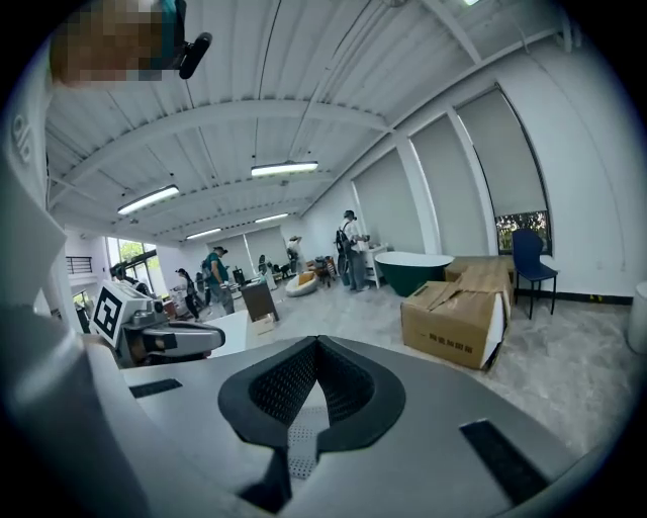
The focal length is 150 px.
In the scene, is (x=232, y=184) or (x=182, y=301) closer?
(x=232, y=184)

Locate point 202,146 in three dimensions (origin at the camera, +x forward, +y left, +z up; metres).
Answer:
(1.549, 1.677, 1.600)

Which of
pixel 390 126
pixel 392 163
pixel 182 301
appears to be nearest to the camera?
pixel 390 126

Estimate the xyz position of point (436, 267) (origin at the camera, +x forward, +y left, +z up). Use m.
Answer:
(1.714, -1.505, -0.116)

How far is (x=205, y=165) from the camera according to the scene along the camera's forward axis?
6.470ft

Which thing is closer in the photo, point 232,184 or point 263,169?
point 263,169

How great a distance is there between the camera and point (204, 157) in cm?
179.3

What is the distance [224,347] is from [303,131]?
296.9 cm

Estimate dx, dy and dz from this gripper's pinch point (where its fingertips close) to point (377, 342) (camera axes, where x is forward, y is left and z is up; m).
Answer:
(1.393, -0.631, -0.868)

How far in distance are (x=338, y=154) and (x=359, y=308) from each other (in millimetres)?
3205

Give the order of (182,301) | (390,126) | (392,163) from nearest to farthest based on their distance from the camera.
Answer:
(390,126)
(392,163)
(182,301)

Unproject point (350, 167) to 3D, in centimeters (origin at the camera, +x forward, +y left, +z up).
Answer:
(349.0, -74.6, 230.6)

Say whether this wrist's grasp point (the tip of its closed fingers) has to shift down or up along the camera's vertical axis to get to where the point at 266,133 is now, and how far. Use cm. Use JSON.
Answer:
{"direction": "up", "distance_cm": 193.3}

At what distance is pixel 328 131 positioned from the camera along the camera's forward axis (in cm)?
215.6

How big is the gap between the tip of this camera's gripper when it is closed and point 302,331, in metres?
2.308

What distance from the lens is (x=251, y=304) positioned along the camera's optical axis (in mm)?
2481

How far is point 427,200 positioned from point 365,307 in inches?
81.16

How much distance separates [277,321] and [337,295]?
1.370 m

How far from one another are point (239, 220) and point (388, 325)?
494.2cm

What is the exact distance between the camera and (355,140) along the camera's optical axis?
101.12 inches

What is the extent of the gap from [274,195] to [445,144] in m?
4.268

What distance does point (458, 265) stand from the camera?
1.451 metres

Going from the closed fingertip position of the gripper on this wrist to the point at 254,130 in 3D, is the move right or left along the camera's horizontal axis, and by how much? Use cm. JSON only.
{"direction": "left", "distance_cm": 93.7}

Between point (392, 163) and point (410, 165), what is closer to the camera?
point (410, 165)

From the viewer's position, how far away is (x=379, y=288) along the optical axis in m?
3.048

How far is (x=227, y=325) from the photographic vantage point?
4.762 ft

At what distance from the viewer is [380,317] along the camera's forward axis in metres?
1.988
